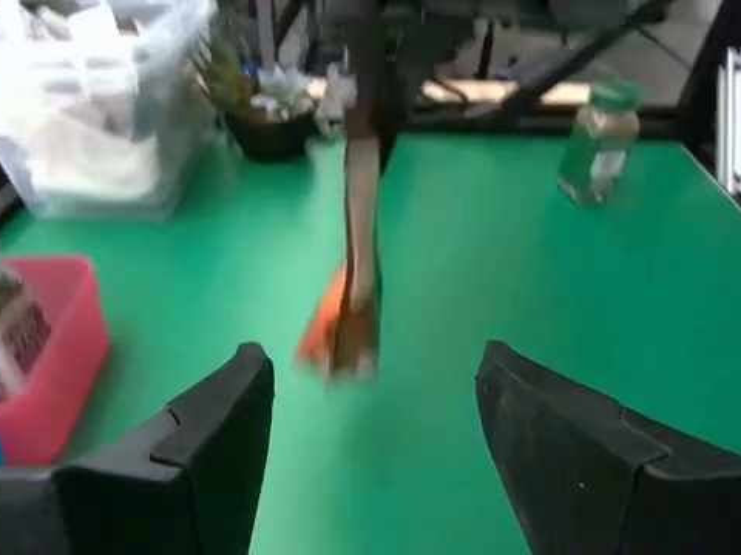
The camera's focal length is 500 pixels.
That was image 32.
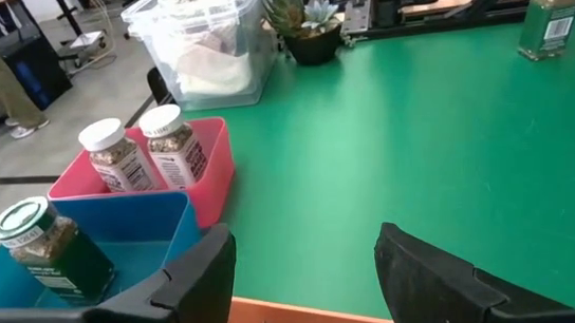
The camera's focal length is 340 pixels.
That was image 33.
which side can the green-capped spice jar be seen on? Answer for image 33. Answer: left
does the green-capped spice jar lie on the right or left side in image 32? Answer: right
